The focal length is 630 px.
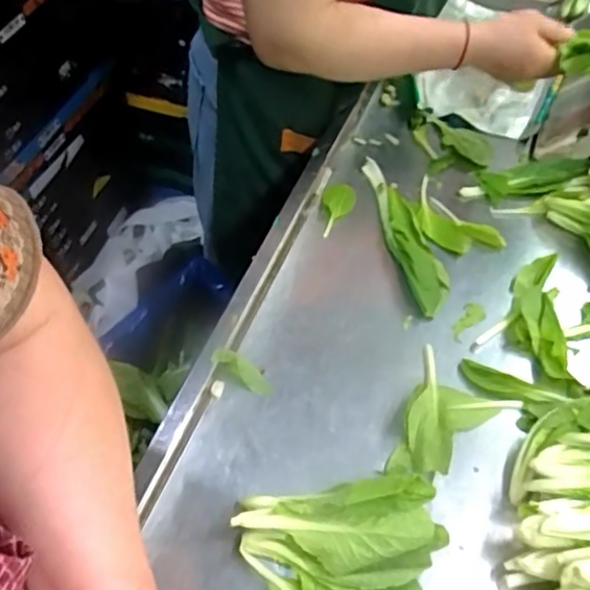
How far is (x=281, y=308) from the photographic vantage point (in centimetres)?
66.5

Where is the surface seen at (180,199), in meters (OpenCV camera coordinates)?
(-0.303, -0.251, 1.669)

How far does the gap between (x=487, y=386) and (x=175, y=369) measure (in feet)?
1.49

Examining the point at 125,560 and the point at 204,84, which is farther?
the point at 204,84

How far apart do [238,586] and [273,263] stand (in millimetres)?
334

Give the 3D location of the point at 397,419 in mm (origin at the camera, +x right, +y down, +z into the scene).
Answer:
(94, 114, 574)

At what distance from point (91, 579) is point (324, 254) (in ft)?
1.49

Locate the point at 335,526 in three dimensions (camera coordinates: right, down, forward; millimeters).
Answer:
(31, 179, 481)

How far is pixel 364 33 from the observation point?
0.67 meters

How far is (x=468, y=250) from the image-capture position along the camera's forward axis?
718mm

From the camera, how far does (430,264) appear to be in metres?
0.68

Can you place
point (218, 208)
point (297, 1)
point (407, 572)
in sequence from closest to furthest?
point (407, 572), point (297, 1), point (218, 208)

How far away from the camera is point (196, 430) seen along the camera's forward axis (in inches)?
22.38

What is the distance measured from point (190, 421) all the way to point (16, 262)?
0.953ft

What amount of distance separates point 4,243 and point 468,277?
1.680 ft

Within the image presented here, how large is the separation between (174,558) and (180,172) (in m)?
1.28

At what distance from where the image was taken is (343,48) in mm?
662

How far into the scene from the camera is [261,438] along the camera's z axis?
569 millimetres

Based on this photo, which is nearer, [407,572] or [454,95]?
[407,572]

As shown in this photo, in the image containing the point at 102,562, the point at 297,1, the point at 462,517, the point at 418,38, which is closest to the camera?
the point at 102,562

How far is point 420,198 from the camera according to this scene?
760 mm

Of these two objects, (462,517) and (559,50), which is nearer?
(462,517)

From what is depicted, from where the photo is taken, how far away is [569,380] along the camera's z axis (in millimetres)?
604
